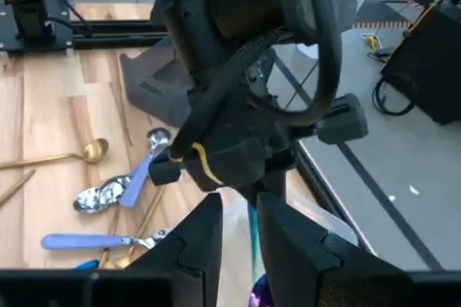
### Holding the gripper still, which way must the slim handle @ [55, 241] be shifted, left or right as the camera sees it, to end up at the gripper?
Right.

### On a centred gripper, which side is a bumper pad against the slim handle @ [55, 241] least needed, right or left?
Right.

